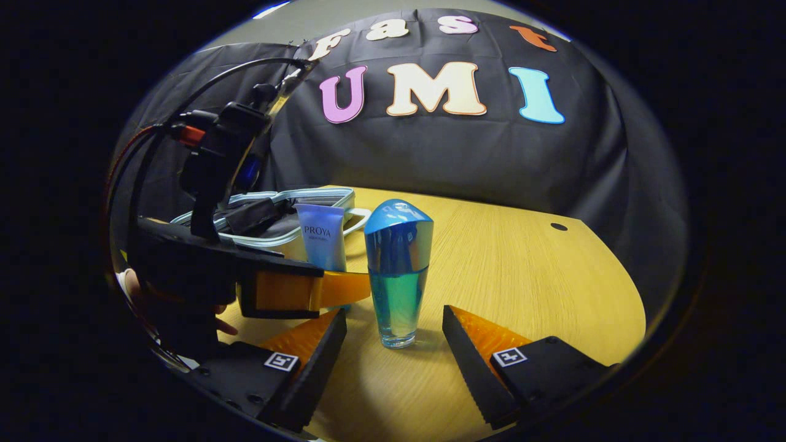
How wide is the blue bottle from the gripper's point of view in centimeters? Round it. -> 4 cm
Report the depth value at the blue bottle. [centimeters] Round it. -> 10 cm
